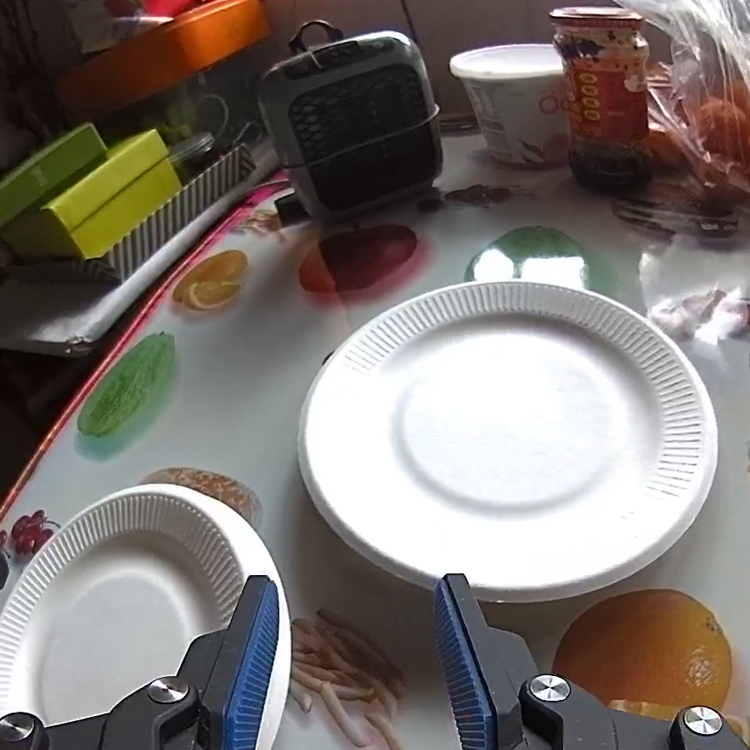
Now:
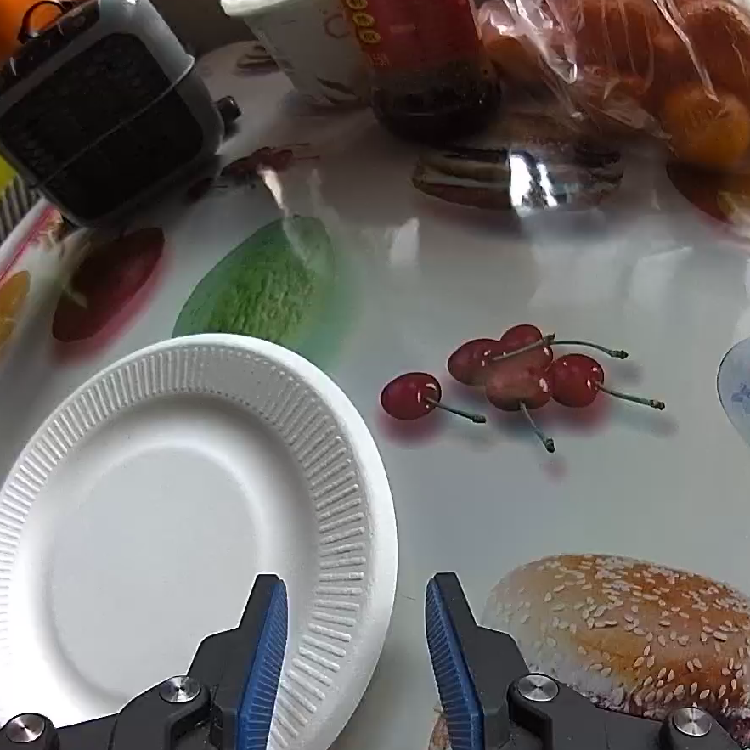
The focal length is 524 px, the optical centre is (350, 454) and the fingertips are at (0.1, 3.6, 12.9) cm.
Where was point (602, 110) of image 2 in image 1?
[726, 181]
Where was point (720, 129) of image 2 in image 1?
out of view
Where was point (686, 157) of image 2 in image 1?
out of view
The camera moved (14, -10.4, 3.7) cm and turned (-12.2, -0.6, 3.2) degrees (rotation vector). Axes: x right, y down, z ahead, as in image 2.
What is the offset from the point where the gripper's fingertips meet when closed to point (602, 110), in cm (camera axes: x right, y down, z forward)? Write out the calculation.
In image 1: (726, 181)
Lens distortion: too large to triangulate
Estimated depth ≈ 16.5 cm
Right of the camera ≈ 10.5 cm
Down from the camera ≈ -14.3 cm
Offset = (right, down, depth) - fingertips = (10.5, -14.3, 16.5) - (0.1, 3.6, 12.9) = (10.4, -17.9, 3.6) cm
Would closing now pinch that exact spot? no
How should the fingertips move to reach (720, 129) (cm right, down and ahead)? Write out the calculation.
In image 1: out of view, so can't triangulate
Estimated depth ≈ 13.9 cm
Right of the camera ≈ 14.8 cm
Down from the camera ≈ -13.0 cm
Offset = (right, down, depth) - fingertips = (14.8, -13.0, 13.9) - (0.1, 3.6, 12.9) = (14.7, -16.6, 1.0) cm
Would closing now pinch that exact spot? no
